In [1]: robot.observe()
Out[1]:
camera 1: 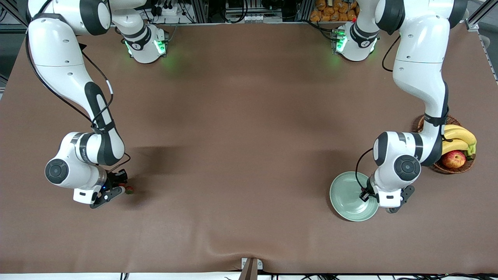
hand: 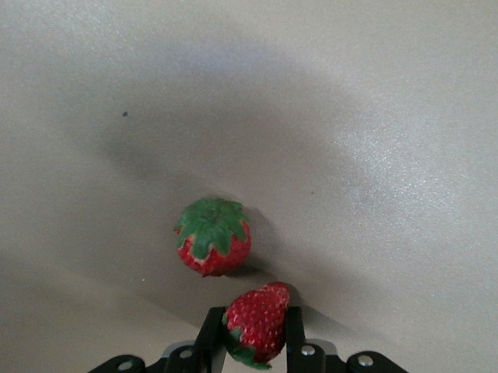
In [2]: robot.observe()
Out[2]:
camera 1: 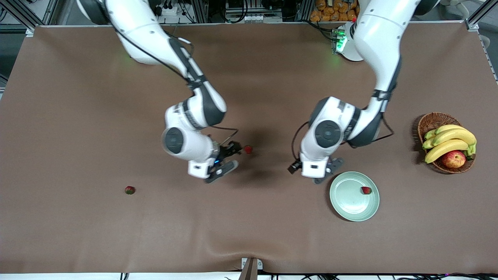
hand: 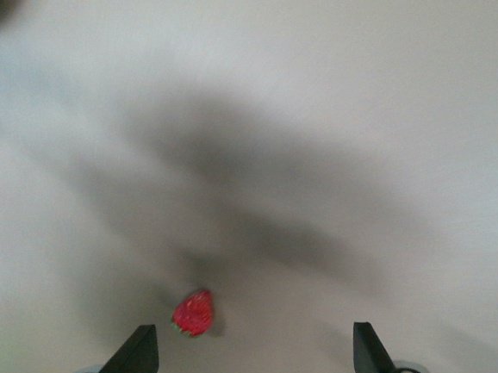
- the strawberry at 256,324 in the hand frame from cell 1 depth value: 13.5 centimeters
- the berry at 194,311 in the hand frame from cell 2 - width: 3.6 centimeters
